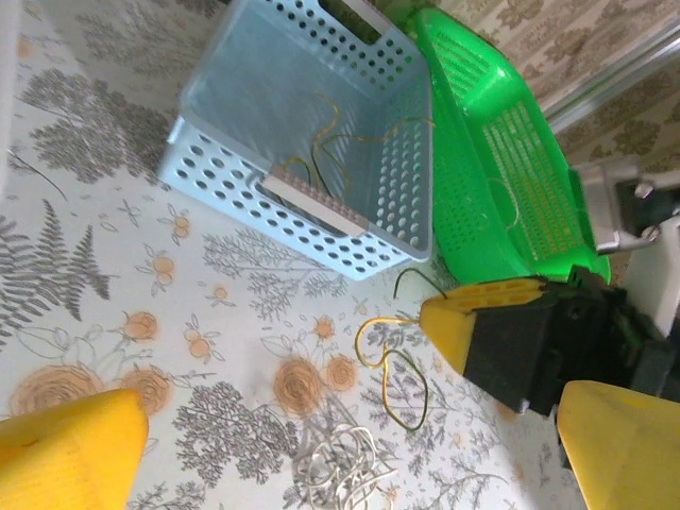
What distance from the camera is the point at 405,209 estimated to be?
15.00 inches

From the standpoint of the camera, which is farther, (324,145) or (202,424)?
(324,145)

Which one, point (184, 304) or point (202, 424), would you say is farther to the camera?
point (184, 304)

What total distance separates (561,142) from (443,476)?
712 mm

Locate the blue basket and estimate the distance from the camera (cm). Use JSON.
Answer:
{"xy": [320, 207], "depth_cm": 27.6}

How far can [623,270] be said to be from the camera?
2.348 feet

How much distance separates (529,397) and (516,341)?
0.031 m

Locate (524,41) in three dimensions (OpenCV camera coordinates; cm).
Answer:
(27.9, -33.1, 63.4)

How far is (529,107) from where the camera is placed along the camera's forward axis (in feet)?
2.054

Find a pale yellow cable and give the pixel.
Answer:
(391,363)

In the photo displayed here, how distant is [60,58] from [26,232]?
140mm

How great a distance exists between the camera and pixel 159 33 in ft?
1.177

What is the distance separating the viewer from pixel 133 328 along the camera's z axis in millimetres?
251

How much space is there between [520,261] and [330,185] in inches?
7.64

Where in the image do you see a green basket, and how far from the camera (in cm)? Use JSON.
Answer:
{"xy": [499, 159], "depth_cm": 64.9}

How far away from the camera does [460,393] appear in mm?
408

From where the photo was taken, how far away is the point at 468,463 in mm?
375

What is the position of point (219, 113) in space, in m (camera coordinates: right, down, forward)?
(-0.108, -0.124, 0.358)

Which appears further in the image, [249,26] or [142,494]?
[249,26]

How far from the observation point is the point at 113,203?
0.899ft
